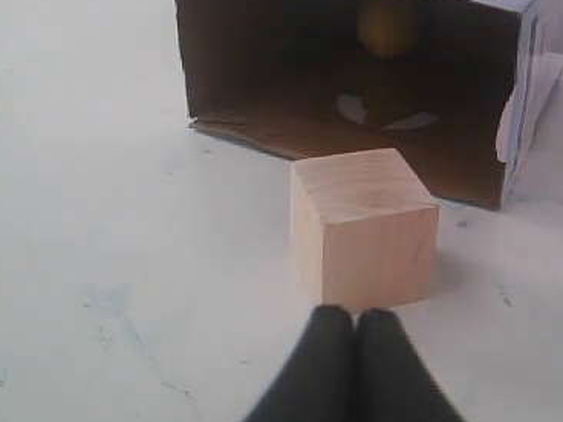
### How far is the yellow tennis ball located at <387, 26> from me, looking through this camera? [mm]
613 mm

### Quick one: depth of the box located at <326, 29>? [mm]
668 mm

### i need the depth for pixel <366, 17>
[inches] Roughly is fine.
24 in

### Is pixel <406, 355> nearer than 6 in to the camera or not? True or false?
true

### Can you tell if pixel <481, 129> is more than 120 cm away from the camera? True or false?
false

